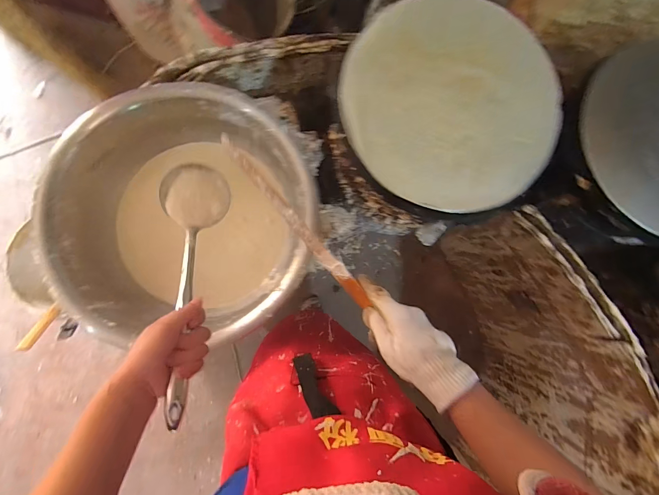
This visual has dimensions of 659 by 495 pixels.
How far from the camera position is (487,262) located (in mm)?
1045

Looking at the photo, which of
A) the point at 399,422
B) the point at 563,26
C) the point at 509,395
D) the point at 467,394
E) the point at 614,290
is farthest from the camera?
the point at 509,395

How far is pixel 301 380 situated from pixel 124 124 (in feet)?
1.946

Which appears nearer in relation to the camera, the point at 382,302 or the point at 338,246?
the point at 382,302

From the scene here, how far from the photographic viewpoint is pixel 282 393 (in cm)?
46.8

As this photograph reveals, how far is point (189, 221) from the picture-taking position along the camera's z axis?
47.7 cm

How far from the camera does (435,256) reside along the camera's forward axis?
139.7 centimetres

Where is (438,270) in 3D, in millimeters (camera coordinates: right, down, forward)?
(490, 101, 1413)

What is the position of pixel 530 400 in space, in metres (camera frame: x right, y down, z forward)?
(0.659, 0.498, 1.035)

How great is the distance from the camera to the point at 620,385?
0.690 metres

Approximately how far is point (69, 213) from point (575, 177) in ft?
3.164

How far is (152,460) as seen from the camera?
4.077 feet

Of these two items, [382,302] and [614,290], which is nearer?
[382,302]

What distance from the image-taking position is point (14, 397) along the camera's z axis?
1.291m

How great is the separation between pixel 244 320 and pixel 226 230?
0.243 metres

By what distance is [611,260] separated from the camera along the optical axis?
81.5 centimetres

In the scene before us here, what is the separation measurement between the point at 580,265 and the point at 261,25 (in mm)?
1231

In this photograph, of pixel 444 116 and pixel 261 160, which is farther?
pixel 261 160

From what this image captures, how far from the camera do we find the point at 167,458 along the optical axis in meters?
1.259

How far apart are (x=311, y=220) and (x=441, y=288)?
3.270 ft

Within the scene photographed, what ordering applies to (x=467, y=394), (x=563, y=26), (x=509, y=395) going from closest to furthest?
1. (x=467, y=394)
2. (x=563, y=26)
3. (x=509, y=395)

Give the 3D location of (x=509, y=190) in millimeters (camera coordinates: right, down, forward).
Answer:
(314, -98, 549)

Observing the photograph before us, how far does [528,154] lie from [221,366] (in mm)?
1324
